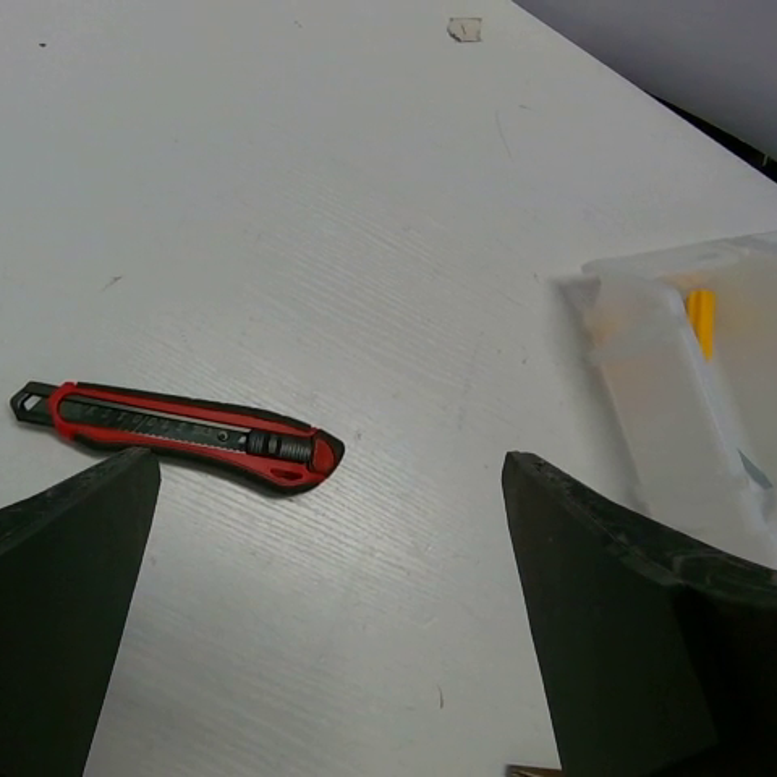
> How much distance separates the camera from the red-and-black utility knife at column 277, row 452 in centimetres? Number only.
31.7
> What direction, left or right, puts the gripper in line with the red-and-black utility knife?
left
